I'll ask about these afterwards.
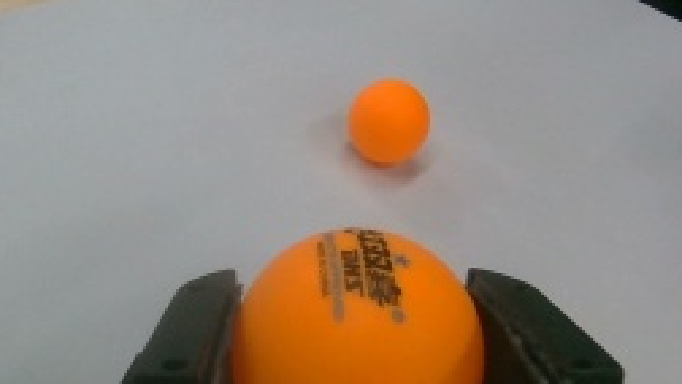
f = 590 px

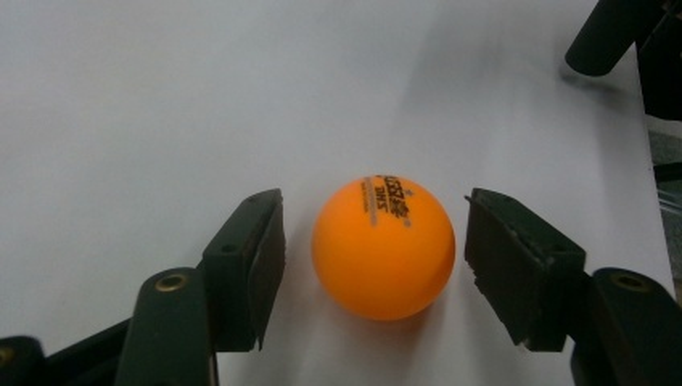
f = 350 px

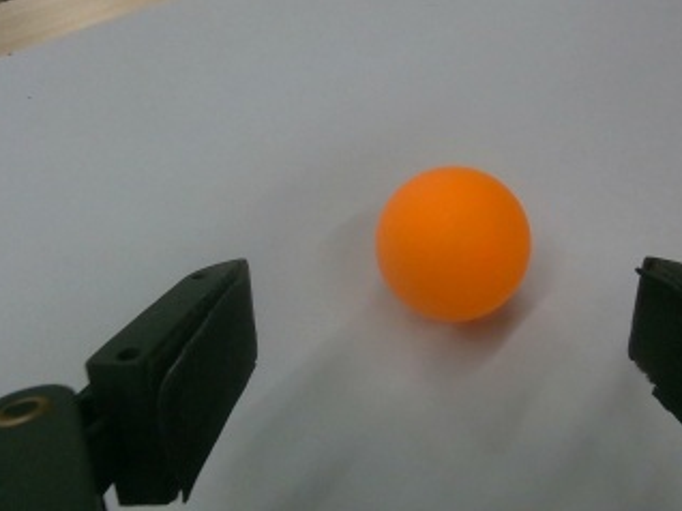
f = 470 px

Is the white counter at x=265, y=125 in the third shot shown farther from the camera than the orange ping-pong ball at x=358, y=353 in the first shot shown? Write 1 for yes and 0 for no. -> 1
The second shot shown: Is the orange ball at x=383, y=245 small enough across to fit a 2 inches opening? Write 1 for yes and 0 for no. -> 1
